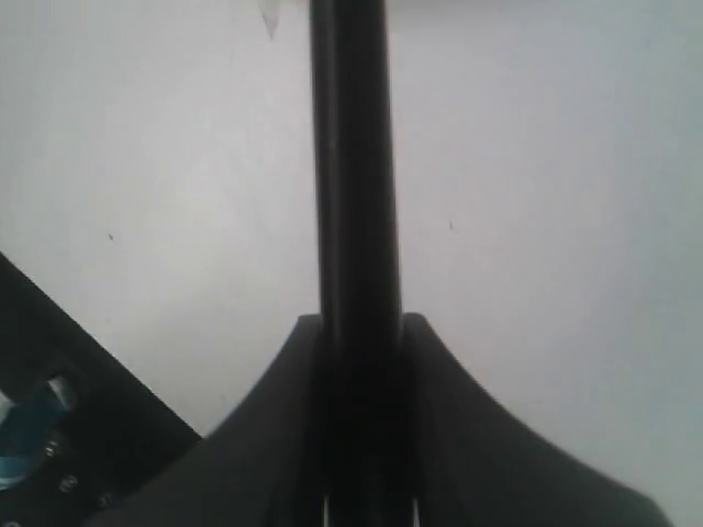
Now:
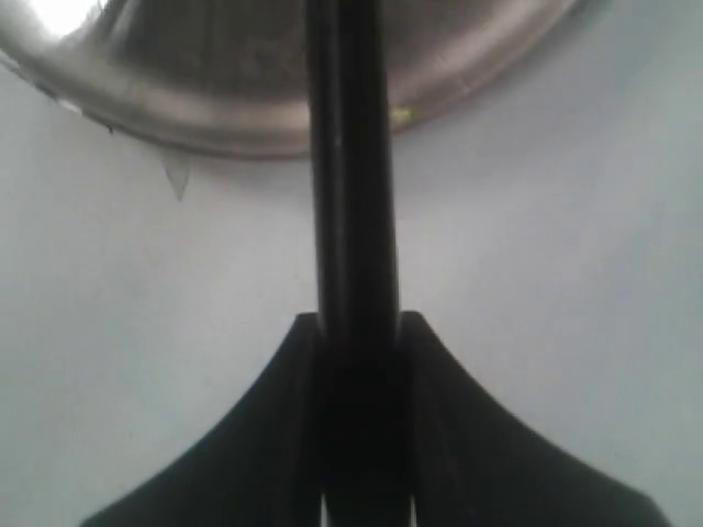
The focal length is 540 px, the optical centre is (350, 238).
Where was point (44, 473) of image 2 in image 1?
[191, 281]
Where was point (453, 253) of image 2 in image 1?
[531, 69]
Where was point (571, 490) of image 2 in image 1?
on the gripper
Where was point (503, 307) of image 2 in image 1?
[585, 125]
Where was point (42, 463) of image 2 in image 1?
[190, 273]
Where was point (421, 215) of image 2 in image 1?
[499, 31]
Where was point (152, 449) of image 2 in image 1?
[266, 264]
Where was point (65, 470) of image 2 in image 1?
[205, 279]
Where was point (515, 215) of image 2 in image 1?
[600, 21]
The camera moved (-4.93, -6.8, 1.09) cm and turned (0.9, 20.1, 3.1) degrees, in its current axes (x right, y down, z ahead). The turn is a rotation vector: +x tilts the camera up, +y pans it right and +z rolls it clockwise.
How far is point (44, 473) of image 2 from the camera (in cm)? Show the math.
In image 1: (191, 281)
Lens distortion: small
With the camera's turn undone = (191, 281) rotated by (-0.9, -20.1, -3.1) degrees = (-46, 315)
Parallax in y = 315 - 473 = -158 px
Pixels from centre = 315 - 238 = 77 px
Depth = (focal length * move down - pixels from centre * move ahead) / parallax = (540 * (-6.8) - 77 * 1.09) / (-158) = (-3672 - 83.93) / (-158) = -3755.93 / (-158) = 23.8 cm
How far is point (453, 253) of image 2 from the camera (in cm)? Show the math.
In image 1: (531, 69)
Lens distortion: small
With the camera's turn undone = (531, 69) rotated by (-0.9, -20.1, -3.1) degrees = (326, 82)
Parallax in y = 82 - 253 = -171 px
Pixels from centre = 82 - 238 = -156 px
Depth = (focal length * move down - pixels from centre * move ahead) / parallax = (540 * (-6.8) - (-156) * 1.09) / (-171) = (-3672 - (-170.04)) / (-171) = -3501.96 / (-171) = 20.5 cm
